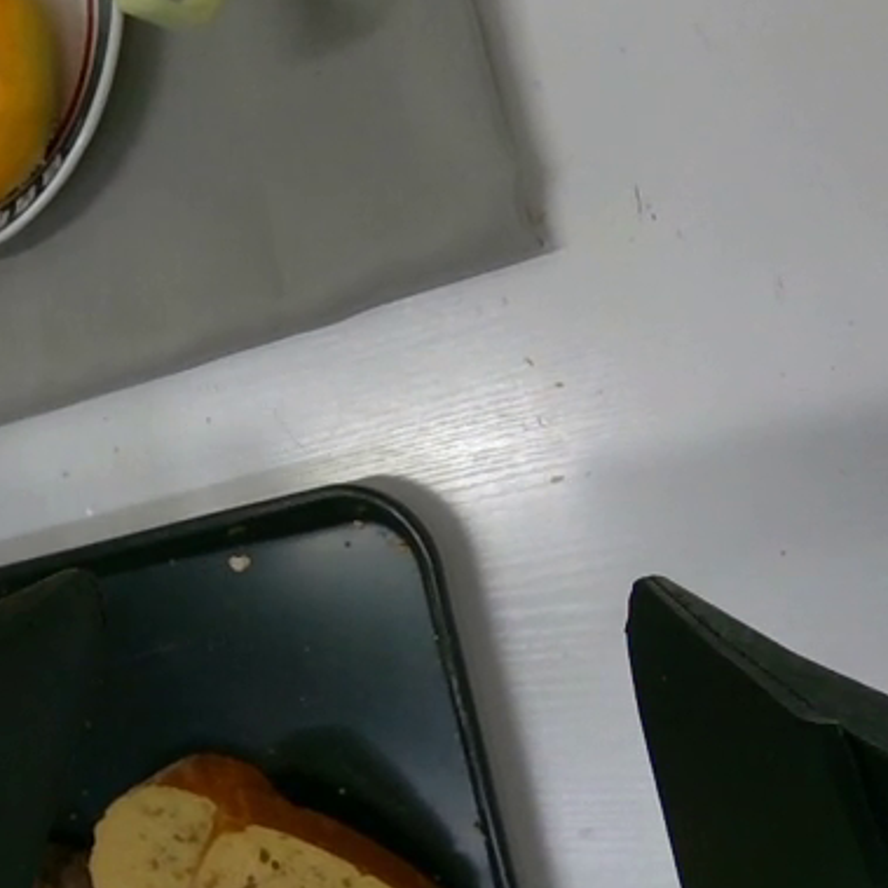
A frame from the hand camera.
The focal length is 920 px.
Measured left/right from the fingertips, the mug near x=137, y=1 sits 2.9 inches to the left.
The approach-axis offset between the TCP and the mug near x=137, y=1 is 7.9 inches.
